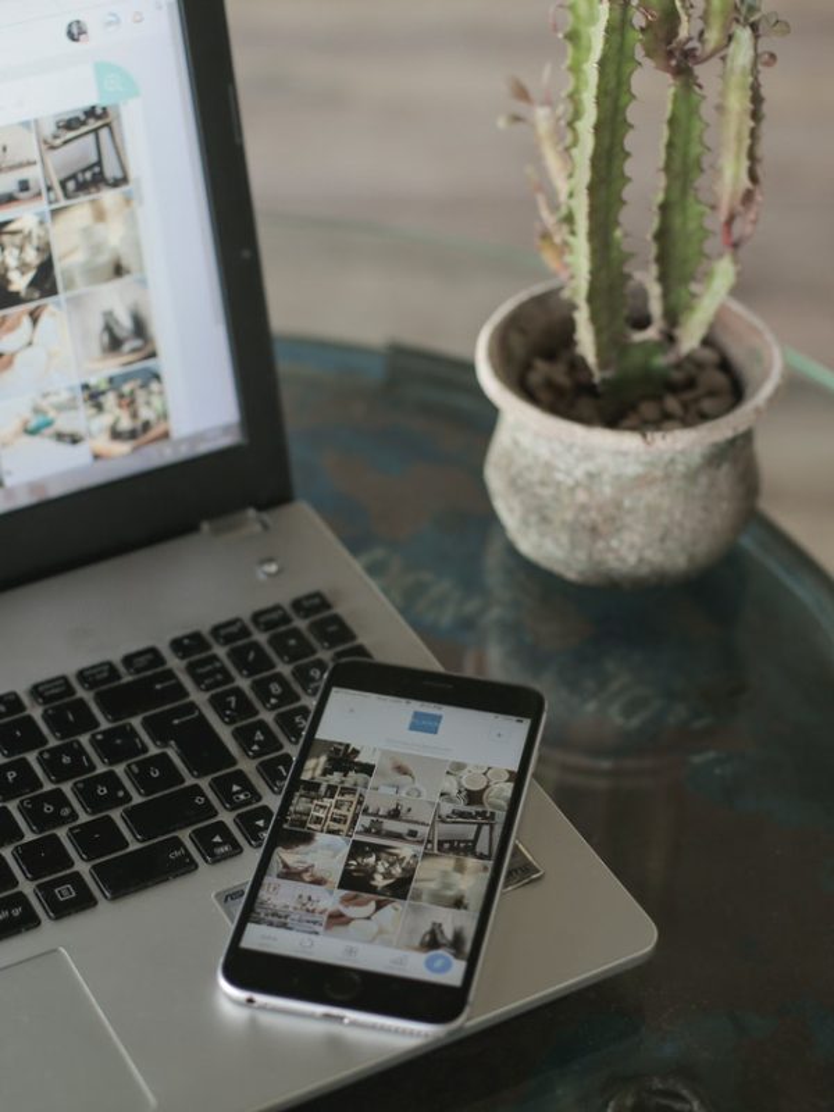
Tell me how long the black keyboard key at pixel (x=143, y=868) is, end to end. I need it in centimetres. Round it. Answer: 3
teleop here, will the stone plant pot at pixel (x=617, y=469) fit between the pads at 23 cm open? (Y/N) Answer: Y
What is the depth value of the black keyboard key at pixel (x=143, y=868) in centimetres? Round it. Answer: 79
